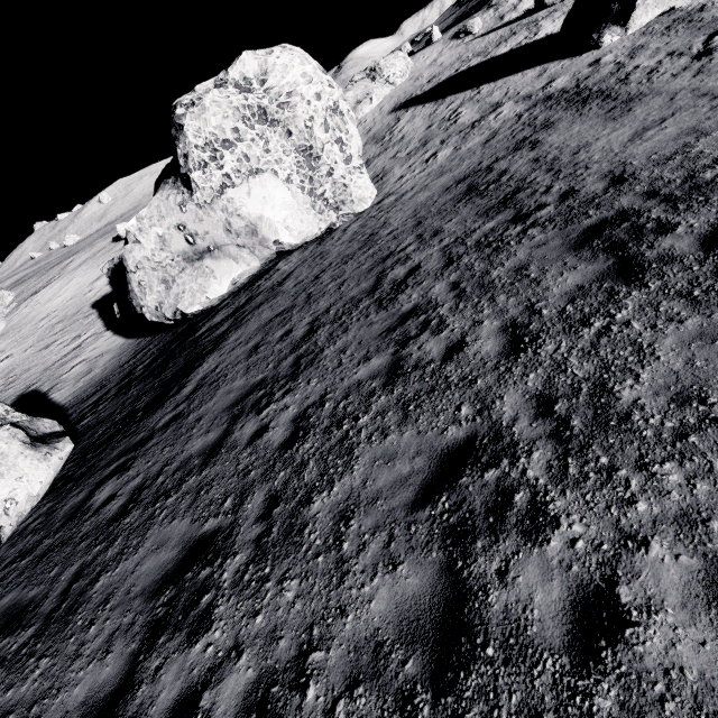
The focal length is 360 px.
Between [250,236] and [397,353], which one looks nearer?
[397,353]

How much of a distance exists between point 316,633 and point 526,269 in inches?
271

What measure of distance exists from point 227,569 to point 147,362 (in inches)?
599

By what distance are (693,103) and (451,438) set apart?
1199 cm

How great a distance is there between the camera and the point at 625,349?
4.63m

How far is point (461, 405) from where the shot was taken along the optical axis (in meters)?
5.19

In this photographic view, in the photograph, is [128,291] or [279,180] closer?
[279,180]

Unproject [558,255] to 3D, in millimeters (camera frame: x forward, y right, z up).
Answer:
(7031, 3900, 2032)

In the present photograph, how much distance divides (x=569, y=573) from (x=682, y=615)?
0.73 m

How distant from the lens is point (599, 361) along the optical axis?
4.66 meters

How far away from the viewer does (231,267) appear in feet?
53.2

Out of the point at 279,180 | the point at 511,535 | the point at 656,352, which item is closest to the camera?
the point at 511,535

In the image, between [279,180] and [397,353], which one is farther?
[279,180]

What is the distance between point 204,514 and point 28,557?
17.3 feet

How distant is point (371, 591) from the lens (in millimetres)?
3742

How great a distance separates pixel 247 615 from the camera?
4.20 metres

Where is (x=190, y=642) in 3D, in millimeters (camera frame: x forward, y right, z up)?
(4277, -2012, -3375)

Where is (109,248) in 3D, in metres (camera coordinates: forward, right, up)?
(45.91, -31.92, 14.13)

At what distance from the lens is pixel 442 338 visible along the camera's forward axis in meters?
6.70

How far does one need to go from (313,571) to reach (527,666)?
2353 millimetres

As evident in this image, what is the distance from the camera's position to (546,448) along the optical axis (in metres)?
4.08

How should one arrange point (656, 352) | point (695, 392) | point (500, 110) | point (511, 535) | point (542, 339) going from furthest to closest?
point (500, 110), point (542, 339), point (656, 352), point (695, 392), point (511, 535)

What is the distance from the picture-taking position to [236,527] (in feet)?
17.7
